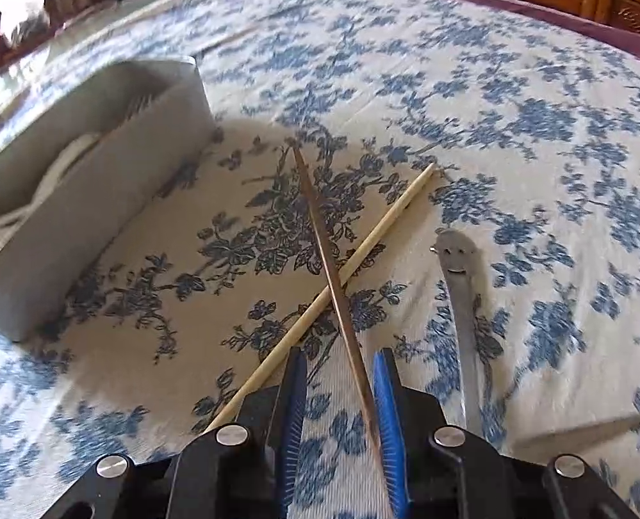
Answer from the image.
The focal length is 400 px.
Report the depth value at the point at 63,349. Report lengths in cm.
~16.9 centimeters
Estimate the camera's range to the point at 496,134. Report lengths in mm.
~237 millimeters
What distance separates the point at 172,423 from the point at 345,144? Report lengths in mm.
~185 millimeters
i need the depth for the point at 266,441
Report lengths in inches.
~3.1 inches
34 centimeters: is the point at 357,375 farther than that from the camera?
Nope
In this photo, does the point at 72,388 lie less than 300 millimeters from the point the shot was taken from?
Yep
